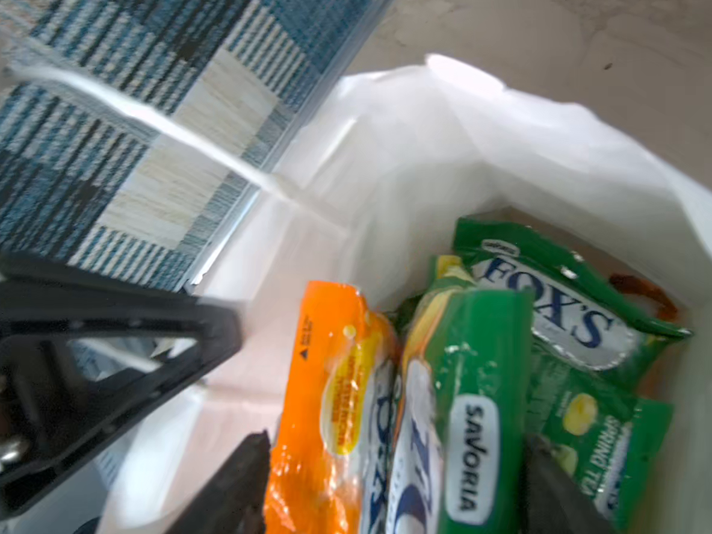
### Need depth of pixel column 649, row 58 from the camera.
The depth is 33.5 centimeters.

### How far back from the lens is pixel column 316, row 151?
Around 15.0 centimeters.

### depth from camera for pixel column 136, row 487
Somewhere near 15.8 centimeters.

### Depth to pixel column 286, row 259, please.
Its depth is about 16.2 centimeters.

### How far from the camera would you say pixel column 264, row 282 is?
I'd estimate 15.9 centimeters.

### At what distance from the camera does pixel column 266, row 442 appear?
Around 8.8 centimeters.

### I'm wondering how far pixel column 286, row 259 is from pixel column 264, row 282.
Close to 1.2 centimeters.

